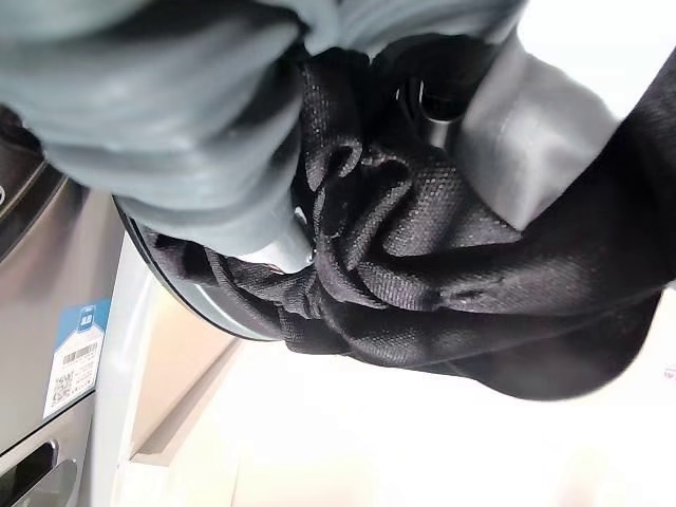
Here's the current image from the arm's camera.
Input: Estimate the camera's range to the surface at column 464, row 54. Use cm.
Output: 7.4 cm.
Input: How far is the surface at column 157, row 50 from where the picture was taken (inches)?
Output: It's 1.7 in away.
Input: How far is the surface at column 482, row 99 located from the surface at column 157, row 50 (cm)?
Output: Just about 6.2 cm.
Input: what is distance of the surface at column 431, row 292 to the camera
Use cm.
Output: Around 7.1 cm.
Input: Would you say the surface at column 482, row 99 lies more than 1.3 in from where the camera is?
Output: yes
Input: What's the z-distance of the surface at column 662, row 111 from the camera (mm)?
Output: Around 63 mm.
